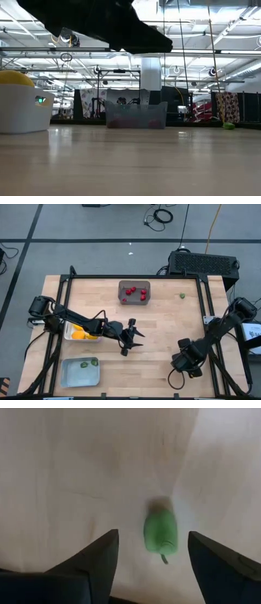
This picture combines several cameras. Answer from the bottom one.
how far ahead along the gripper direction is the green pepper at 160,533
0.9 in from the fingertips.
